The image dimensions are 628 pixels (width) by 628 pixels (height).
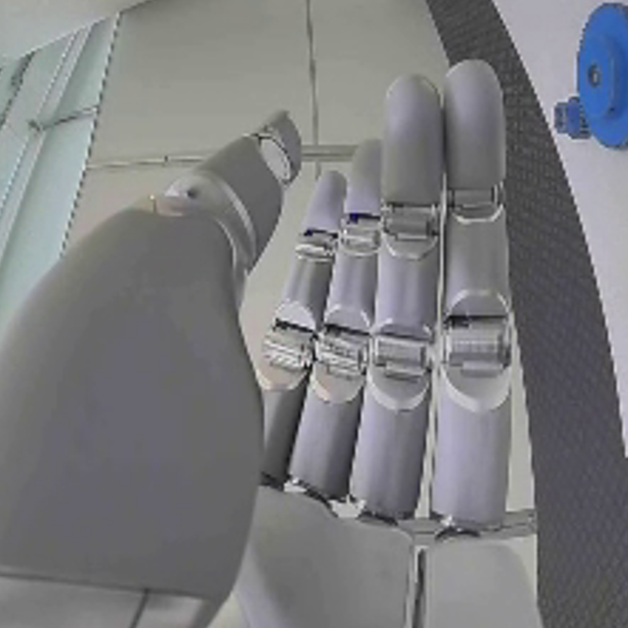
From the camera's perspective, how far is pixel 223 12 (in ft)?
4.733

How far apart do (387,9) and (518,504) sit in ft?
4.718

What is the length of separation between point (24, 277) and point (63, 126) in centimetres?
68.3

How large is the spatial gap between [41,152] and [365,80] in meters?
1.552

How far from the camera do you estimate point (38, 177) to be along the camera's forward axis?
1.476 metres

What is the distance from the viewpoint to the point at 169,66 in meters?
1.363

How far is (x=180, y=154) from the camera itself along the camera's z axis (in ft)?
4.011

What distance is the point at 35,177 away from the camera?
1.477 meters

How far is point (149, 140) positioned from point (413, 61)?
39.44 inches

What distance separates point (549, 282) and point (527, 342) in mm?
73

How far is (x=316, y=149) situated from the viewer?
119.3cm

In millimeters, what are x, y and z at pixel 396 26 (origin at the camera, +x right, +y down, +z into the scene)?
(364, -874, 1364)

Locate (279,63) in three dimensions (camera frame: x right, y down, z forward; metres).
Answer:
(-0.100, -0.742, 1.327)

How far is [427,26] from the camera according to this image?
1.352m

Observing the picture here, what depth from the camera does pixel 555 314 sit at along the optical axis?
309 mm

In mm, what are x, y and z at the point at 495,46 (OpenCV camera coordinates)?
(190, -200, 335)

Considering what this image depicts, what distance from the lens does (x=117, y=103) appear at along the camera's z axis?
132.5 cm
